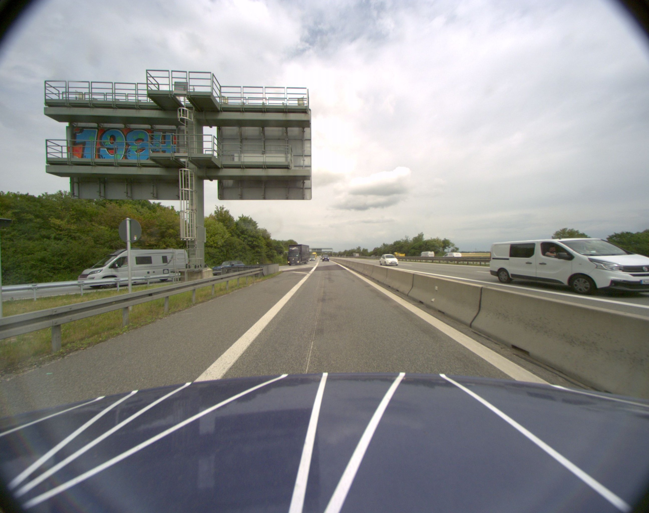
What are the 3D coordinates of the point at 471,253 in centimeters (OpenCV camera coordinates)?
(814, -30, 1271)

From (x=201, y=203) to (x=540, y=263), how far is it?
54.3ft

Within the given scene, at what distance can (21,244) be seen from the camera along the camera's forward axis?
1709cm

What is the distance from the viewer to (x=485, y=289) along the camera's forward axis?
966cm

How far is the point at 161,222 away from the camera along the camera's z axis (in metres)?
26.5

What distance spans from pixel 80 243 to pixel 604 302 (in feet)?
108

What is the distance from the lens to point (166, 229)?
87.3ft

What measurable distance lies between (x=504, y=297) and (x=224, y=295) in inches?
428

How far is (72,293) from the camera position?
13179 mm

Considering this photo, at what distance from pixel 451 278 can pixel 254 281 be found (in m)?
12.3

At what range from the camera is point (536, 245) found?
1020cm

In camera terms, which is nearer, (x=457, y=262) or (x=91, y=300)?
(x=91, y=300)

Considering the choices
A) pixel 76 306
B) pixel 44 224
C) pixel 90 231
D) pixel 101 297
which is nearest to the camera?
pixel 76 306

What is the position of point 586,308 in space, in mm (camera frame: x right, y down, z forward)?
(7251, 1370, 6348)

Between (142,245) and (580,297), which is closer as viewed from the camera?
(580,297)

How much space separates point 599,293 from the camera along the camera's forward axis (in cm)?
814

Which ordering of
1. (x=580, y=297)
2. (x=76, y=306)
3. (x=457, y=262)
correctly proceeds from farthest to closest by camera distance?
(x=457, y=262) > (x=76, y=306) > (x=580, y=297)

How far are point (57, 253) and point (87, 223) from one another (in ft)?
21.3

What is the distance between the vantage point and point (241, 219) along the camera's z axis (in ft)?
135

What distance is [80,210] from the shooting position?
2236 centimetres

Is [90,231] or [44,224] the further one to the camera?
[90,231]

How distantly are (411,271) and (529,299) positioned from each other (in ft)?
42.4

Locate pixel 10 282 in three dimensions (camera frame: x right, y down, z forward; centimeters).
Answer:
(-2193, 163, 1584)
